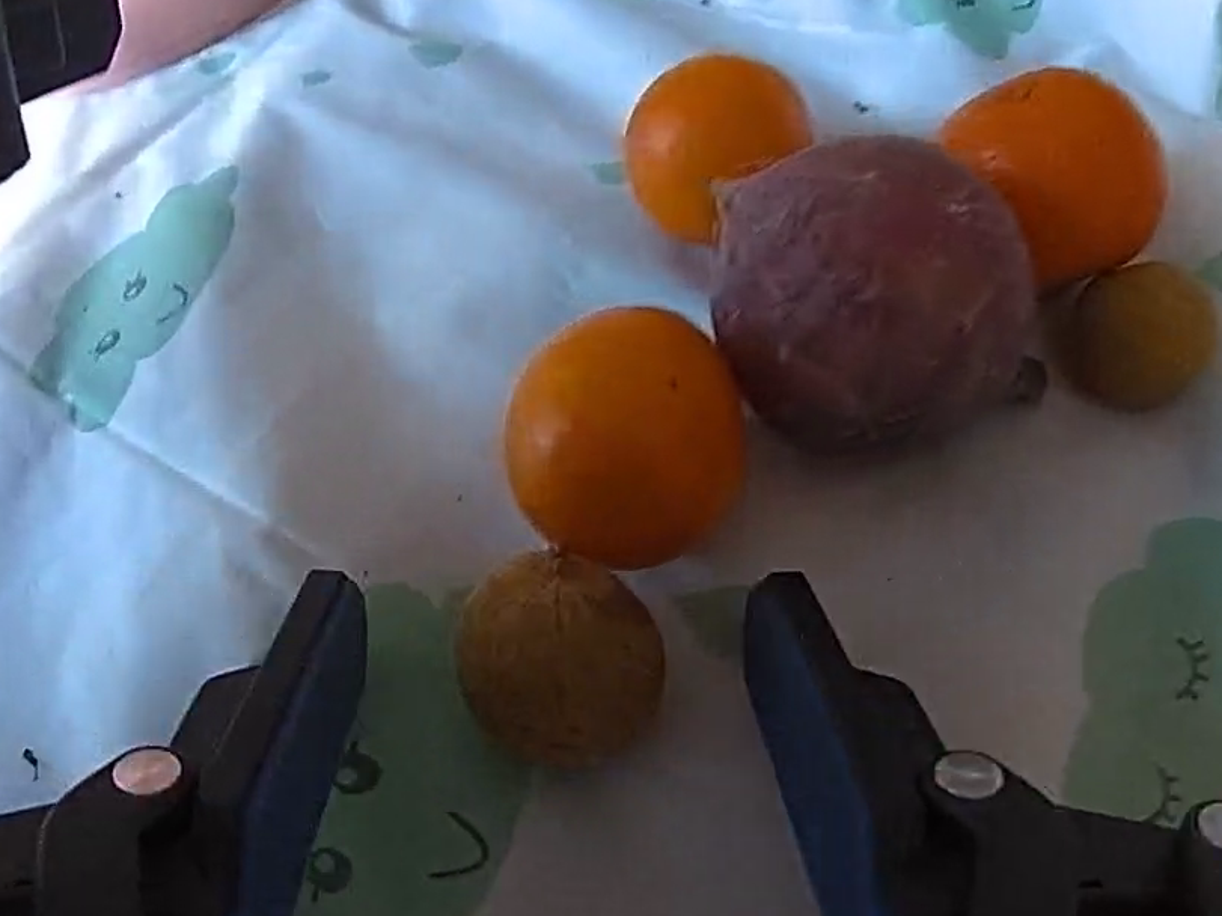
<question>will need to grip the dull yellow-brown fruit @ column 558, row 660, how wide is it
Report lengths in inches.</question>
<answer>1.1 in</answer>
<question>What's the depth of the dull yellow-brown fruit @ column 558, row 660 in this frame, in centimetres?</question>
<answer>10.5 cm</answer>
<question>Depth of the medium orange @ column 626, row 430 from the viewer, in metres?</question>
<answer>0.119 m</answer>
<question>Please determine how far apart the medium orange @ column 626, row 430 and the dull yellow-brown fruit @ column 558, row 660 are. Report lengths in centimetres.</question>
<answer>3.1 cm</answer>
